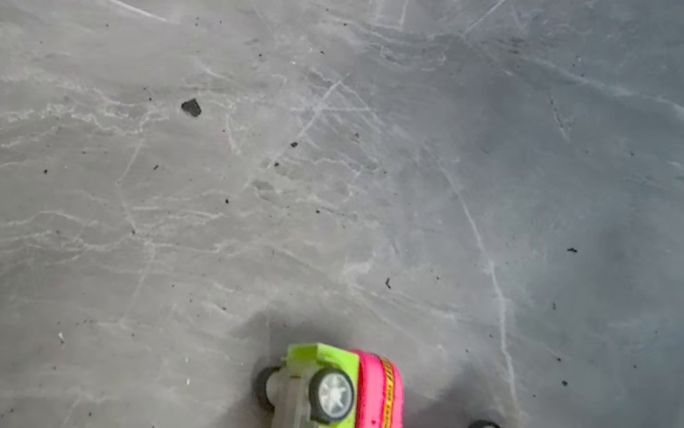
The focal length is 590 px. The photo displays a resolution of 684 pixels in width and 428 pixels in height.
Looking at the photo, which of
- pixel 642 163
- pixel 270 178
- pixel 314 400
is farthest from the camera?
pixel 642 163

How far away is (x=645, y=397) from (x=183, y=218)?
0.627 feet

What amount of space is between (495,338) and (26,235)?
17.1 centimetres

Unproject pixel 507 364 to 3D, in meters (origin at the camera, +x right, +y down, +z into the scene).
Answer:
(0.056, 0.050, 0.240)

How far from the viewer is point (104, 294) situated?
0.174 m

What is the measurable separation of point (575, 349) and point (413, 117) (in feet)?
0.336

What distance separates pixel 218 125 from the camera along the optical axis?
0.209 metres

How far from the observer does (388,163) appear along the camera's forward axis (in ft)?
0.787

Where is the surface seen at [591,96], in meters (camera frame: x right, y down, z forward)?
(0.111, -0.053, 0.307)

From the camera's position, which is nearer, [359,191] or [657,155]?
[359,191]

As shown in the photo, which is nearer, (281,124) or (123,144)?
(123,144)

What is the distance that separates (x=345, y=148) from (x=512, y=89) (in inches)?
3.70

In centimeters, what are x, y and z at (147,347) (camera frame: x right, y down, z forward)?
(-6.0, 3.8, 17.6)

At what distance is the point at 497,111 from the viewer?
276 mm

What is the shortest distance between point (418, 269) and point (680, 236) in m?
0.138

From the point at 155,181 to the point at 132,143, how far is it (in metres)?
0.015

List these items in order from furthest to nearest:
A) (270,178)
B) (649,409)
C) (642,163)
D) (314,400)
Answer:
1. (642,163)
2. (649,409)
3. (270,178)
4. (314,400)

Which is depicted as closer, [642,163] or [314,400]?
[314,400]

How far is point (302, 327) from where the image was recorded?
8.04 inches

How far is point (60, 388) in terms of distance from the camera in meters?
0.161

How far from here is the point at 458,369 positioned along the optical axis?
0.752 ft

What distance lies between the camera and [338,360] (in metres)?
0.179

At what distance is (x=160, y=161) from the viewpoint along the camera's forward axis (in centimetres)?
19.4
